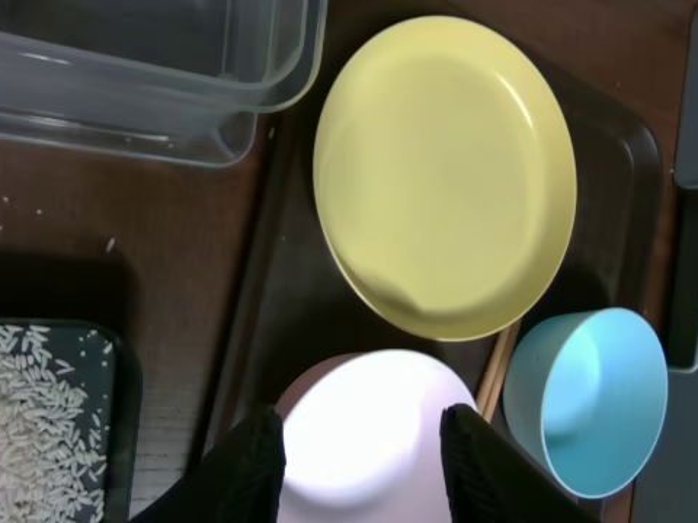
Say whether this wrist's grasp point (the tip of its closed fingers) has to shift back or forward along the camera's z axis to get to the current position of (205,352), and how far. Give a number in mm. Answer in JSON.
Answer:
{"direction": "forward", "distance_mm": 141}

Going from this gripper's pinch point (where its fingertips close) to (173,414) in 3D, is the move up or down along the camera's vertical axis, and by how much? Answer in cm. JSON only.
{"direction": "down", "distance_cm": 4.1}

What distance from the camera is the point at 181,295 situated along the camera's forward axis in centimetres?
23.0

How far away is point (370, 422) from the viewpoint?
10.64 inches

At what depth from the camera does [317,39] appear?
5.73 inches

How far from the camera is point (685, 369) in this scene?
356 millimetres

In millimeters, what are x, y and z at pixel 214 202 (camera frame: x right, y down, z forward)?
(-67, -29, 235)

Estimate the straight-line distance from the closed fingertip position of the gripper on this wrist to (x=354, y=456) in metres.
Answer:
0.189

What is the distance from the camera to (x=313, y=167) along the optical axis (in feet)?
0.787

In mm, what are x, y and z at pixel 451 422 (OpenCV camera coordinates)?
(19, 29, 86)

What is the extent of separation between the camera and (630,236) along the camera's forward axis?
1.199 feet

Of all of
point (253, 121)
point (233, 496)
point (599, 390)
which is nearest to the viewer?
point (233, 496)

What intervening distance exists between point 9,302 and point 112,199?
6.0 centimetres

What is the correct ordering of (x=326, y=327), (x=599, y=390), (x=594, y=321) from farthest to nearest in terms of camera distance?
1. (x=599, y=390)
2. (x=594, y=321)
3. (x=326, y=327)

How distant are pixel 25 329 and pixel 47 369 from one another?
20 millimetres

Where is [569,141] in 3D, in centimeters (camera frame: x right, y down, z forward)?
(14.5, -7.9, 30.7)

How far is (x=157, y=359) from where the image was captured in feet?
0.744

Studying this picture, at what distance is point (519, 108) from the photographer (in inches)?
11.94

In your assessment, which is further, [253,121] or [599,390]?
[599,390]

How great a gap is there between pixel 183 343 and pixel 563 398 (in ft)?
0.875

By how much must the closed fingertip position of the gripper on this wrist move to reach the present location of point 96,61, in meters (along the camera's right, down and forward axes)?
(-0.066, -0.085, 0.026)

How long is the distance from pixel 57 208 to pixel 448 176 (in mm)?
207

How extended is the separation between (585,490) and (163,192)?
0.302 meters

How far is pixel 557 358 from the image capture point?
27.5cm

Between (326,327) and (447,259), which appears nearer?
(326,327)

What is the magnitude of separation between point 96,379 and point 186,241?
74 millimetres

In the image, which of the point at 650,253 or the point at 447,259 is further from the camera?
the point at 650,253
